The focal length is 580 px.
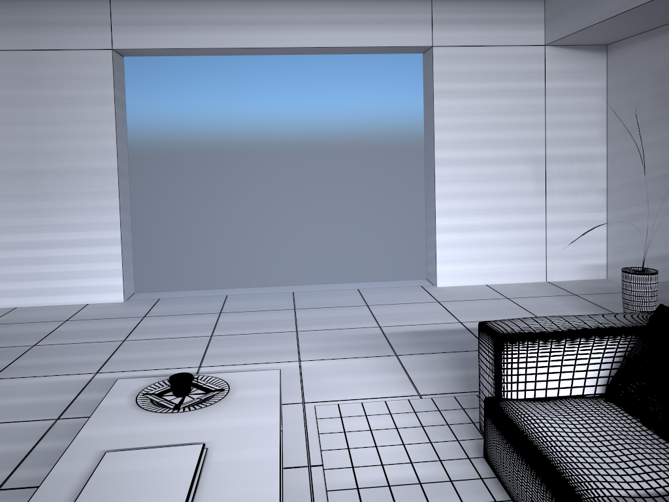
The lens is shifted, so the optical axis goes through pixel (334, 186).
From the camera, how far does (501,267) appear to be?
17.8ft

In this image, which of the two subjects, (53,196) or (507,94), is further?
(507,94)

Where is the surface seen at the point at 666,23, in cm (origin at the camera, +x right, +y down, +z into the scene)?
(260, -129, 452)

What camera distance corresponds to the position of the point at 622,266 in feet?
17.3

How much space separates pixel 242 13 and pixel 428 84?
1826 millimetres

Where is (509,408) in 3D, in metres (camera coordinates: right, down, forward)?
(0.65, 0.82, 2.13)

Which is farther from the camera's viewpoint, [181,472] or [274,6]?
[274,6]

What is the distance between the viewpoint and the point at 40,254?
5.03m

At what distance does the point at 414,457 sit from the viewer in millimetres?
2380

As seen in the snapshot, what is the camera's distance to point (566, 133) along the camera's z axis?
213 inches

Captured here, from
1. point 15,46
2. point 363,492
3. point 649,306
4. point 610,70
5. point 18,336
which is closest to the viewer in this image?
point 363,492

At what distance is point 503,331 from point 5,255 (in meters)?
4.46

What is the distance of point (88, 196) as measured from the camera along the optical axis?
16.5 ft

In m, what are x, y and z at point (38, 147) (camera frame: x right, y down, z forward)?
(-2.56, -0.34, 4.98)

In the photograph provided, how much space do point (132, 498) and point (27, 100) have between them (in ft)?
14.4

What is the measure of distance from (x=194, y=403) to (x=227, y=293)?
336 cm

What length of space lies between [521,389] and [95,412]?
1567mm

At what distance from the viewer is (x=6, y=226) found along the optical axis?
499 cm

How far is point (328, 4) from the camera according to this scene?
5.15m

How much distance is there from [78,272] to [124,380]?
10.2 feet

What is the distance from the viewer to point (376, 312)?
180 inches

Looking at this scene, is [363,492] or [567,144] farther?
[567,144]

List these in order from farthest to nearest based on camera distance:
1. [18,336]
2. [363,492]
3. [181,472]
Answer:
[18,336] > [363,492] > [181,472]
